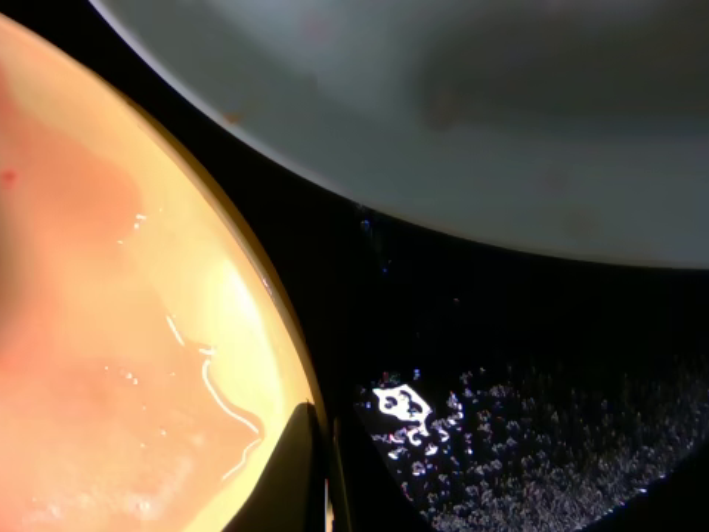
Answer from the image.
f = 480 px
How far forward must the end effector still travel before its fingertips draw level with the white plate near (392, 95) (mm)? 13 mm
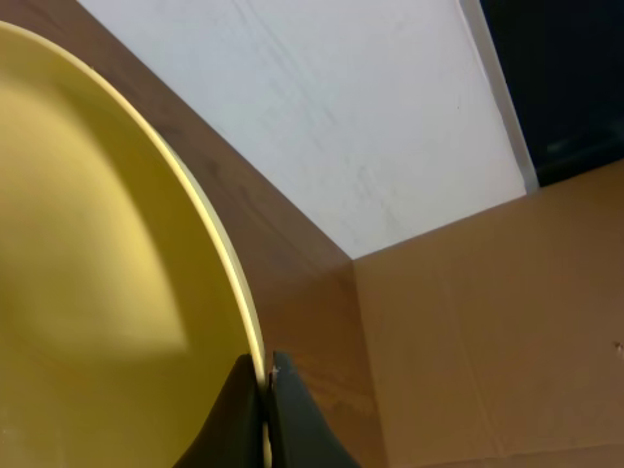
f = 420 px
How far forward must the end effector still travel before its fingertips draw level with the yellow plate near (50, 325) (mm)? 35 mm
